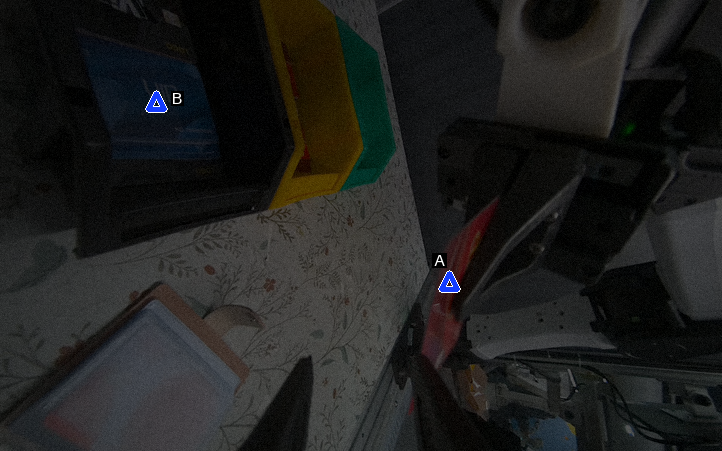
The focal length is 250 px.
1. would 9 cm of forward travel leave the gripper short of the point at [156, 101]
yes
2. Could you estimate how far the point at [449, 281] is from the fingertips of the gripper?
4.5 cm
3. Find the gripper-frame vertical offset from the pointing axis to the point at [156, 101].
up: 8.1 cm
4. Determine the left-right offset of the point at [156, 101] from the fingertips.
left: 13.6 cm
